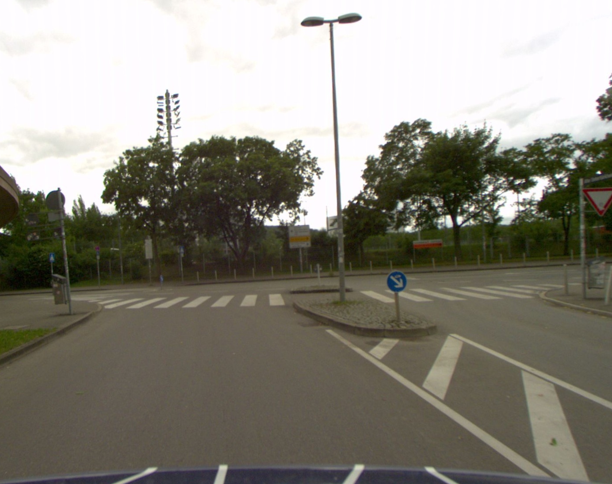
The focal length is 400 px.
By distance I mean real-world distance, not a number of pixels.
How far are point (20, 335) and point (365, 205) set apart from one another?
106 feet

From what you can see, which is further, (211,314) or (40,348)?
(211,314)

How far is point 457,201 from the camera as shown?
38735mm

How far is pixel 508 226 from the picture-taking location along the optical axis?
48.8m

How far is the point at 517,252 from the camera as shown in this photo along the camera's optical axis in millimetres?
42802

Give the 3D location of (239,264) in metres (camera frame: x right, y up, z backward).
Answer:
(-7.20, -2.35, -41.27)

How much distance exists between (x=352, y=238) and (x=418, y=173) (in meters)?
7.69

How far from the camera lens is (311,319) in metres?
10.1

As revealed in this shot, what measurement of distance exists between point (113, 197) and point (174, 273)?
9925mm

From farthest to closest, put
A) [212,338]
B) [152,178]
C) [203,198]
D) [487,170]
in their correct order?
[487,170], [152,178], [203,198], [212,338]

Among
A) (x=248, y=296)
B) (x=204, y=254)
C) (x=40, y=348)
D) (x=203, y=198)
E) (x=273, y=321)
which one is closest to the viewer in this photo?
(x=40, y=348)

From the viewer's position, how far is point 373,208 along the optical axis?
38173 millimetres

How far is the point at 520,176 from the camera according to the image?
36.7 m

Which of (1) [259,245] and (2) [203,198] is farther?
(1) [259,245]

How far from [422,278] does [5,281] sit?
42523 mm

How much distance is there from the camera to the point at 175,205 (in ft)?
110

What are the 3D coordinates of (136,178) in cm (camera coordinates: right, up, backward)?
(-1472, 558, -3290)

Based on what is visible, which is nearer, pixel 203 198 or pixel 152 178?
pixel 203 198

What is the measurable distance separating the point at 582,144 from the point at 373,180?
1657cm

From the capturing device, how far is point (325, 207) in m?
47.0

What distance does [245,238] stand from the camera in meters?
37.2

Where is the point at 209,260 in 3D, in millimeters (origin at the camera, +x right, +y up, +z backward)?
(-10621, -1990, -42259)

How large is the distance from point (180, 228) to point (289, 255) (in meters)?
11.3
